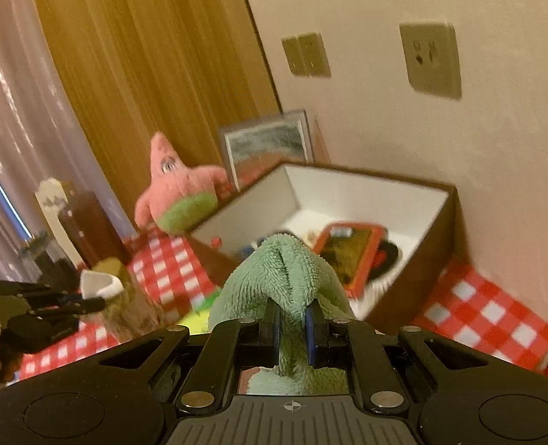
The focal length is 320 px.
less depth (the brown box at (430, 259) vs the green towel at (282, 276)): The green towel.
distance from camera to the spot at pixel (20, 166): 1.289 meters.
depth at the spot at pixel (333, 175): 0.542 meters.
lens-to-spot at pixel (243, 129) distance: 0.727 meters.
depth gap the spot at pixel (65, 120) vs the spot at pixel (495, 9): 1.109 meters.
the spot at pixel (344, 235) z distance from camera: 0.529 meters.
